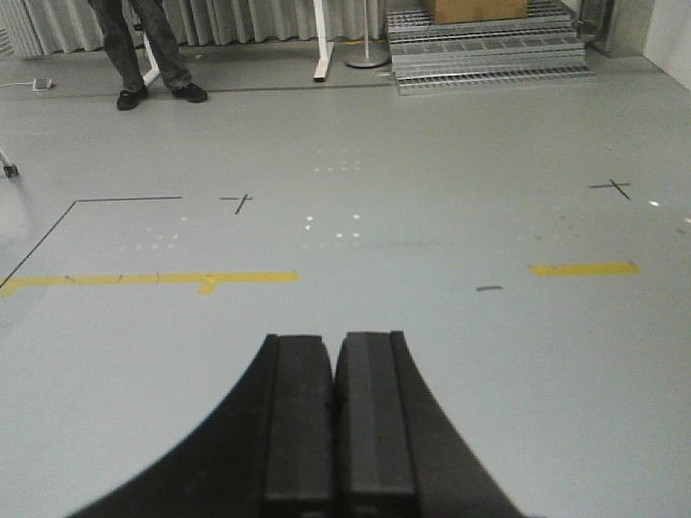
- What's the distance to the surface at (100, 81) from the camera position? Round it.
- Its depth is about 3.2 m.
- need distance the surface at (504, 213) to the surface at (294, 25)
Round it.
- Around 2.4 m, point to point.
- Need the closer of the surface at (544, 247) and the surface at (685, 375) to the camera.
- The nearer one is the surface at (685, 375).
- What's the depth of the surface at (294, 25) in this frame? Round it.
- I'd estimate 3.5 m.
